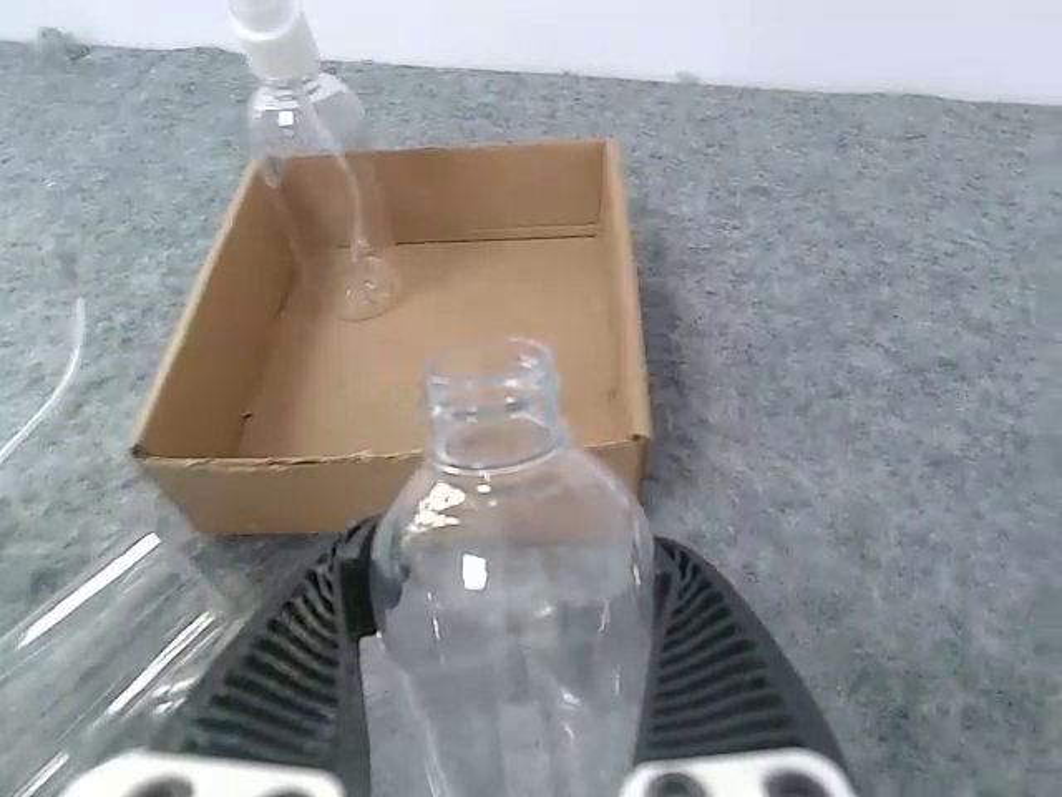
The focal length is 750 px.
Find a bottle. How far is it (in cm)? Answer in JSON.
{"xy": [515, 547], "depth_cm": 11.5}
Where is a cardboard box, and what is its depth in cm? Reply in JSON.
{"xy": [282, 424], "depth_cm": 29.0}
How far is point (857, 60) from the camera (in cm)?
41.7
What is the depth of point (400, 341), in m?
0.316
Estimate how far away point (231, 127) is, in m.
0.431
